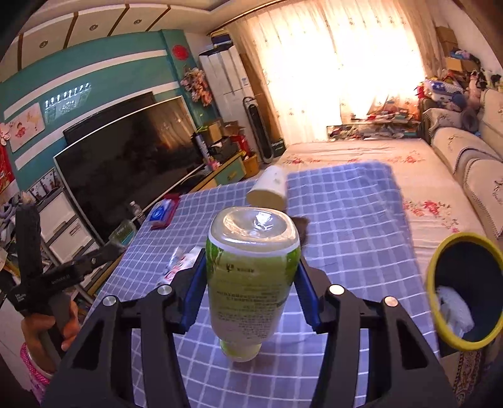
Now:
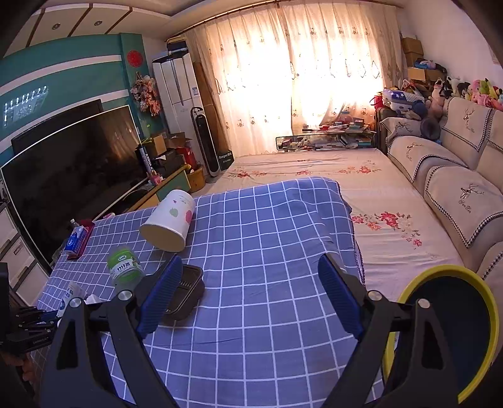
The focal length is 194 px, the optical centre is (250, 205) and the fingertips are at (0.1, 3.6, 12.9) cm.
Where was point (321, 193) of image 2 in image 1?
[379, 173]
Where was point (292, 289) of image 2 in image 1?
[368, 232]
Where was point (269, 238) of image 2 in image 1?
[348, 201]
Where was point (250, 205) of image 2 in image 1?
[329, 179]
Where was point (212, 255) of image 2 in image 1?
[307, 213]
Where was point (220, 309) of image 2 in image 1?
[321, 246]
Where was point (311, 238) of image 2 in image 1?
[377, 201]
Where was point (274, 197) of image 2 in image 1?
[347, 174]
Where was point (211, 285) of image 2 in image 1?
[310, 232]
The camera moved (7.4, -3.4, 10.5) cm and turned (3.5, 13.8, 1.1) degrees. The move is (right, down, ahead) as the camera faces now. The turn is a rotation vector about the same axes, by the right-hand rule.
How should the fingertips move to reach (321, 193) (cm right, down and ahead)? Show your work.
In image 1: (379, 173)
Lens distortion: too large to triangulate
Depth by eye ~ 31.5 cm
Right of the camera ~ 12.2 cm
Down from the camera ~ -2.0 cm
From the fingertips = (right, down, depth) - fingertips = (12.2, -2.0, 31.5) - (0.1, 3.6, 12.9) = (12.1, -5.6, 18.6) cm
Would closing now pinch that exact spot? no
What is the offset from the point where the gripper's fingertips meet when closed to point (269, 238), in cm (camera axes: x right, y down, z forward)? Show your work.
In image 1: (348, 201)
Lens distortion: small
With the camera's turn undone = (348, 201) rotated by (-3.5, -13.8, -1.1) degrees = (295, 211)
Disparity in y = 211 - 238 = -27 px
Pixels from centre = 211 - 205 = 6 px
Depth = (focal length * move down - pixels from centre * move ahead) / disparity = (194 * (-3.4) - 6 * 10.5) / (-27) = (-659.6 - 63) / (-27) = -722.6 / (-27) = 26.8 cm
Right of the camera ~ 2.8 cm
Down from the camera ~ 4.6 cm
From the fingertips = (right, down, depth) - fingertips = (2.8, 4.6, 26.8) - (0.1, 3.6, 12.9) = (2.7, 1.0, 13.9) cm
Would closing now pinch that exact spot? no
